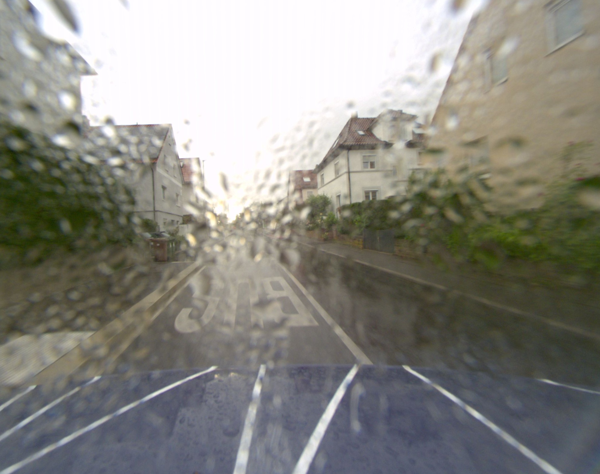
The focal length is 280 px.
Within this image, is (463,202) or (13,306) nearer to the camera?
(13,306)

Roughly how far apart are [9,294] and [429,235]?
1067 centimetres

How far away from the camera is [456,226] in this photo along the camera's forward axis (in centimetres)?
882

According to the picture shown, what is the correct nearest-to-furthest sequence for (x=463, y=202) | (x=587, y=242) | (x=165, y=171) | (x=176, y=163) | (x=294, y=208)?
1. (x=587, y=242)
2. (x=463, y=202)
3. (x=165, y=171)
4. (x=176, y=163)
5. (x=294, y=208)

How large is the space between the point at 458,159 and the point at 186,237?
1684 cm

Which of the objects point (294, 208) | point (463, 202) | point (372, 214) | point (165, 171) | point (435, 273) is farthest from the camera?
point (294, 208)

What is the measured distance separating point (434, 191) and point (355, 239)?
5.84m

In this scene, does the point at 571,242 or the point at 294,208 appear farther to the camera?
the point at 294,208

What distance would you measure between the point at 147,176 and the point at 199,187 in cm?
1744

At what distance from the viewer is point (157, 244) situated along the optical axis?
1191 cm

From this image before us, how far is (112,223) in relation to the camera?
7831 mm

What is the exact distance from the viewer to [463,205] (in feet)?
28.7

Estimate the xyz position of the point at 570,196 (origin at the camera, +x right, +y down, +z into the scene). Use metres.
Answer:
(5.08, -0.80, 6.02)

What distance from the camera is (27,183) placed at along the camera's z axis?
4.41 metres

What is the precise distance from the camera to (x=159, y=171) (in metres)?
19.7

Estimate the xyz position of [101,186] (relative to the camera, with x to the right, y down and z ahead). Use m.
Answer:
(-5.59, -1.41, 7.03)

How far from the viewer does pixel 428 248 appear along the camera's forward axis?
9693 millimetres

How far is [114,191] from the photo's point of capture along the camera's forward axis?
25.6 ft

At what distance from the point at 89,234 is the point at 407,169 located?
2270 cm

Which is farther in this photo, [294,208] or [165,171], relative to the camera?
[294,208]

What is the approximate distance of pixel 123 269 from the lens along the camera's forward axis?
878 cm

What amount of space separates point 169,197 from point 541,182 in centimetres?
2231

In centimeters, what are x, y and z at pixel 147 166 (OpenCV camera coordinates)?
(-1139, -521, 1894)
